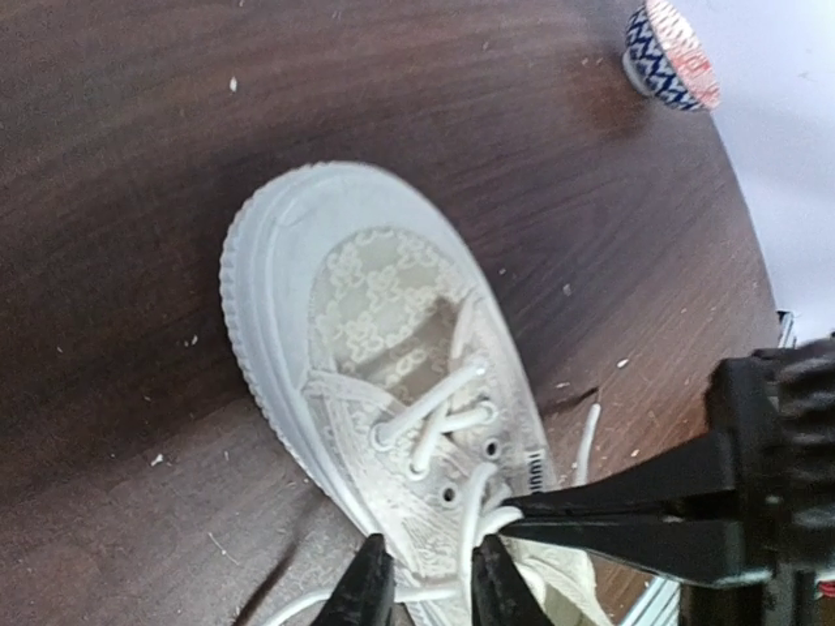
<question>Which direction and how far sideways to align the fingertips with the shoe at (375, 351)? Use a full sentence.</question>
<answer>The left/right gap between the gripper fingers and the shoe at (375, 351) measures 2.0 cm to the left.</answer>
<question>How far should I advance the hand so its fingertips are level with the patterned bowl at (668, 65)? Use a full sentence.</question>
<answer>The fingertips would come level with the patterned bowl at (668, 65) after a forward move of 26.3 cm.</answer>
<question>How far is the shoe at (375, 351) beyond where the jaws currently end, along the gripper axis? Use a full sentence.</question>
<answer>The approach depth from the fingertips to the shoe at (375, 351) is about 7.2 cm.</answer>
<question>Sideways and up-down adjustment to point the claw at the patterned bowl at (668, 65)? Use a full sentence.</question>
<answer>The sideways and vertical offset from the gripper's axis to the patterned bowl at (668, 65) is 18.2 cm to the right and 16.1 cm up.</answer>
<question>In the tool frame, what's the up-or-down component of the offset to the shoe at (375, 351) from the tool axis? Use a full sentence.</question>
<answer>Looking through the wrist camera, the vertical separation between the gripper's forward line and the shoe at (375, 351) is 1.6 cm up.</answer>
